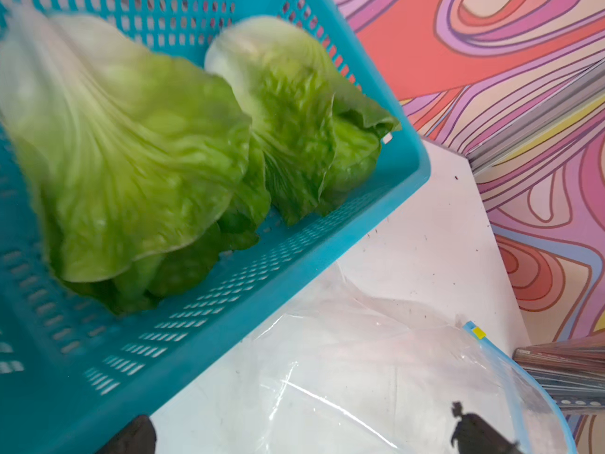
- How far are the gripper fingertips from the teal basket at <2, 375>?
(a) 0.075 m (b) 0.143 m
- (b)
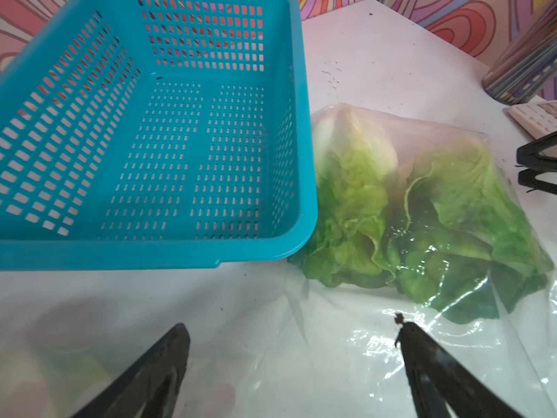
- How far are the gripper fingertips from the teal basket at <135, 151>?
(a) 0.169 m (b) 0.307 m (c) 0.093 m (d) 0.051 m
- (b)
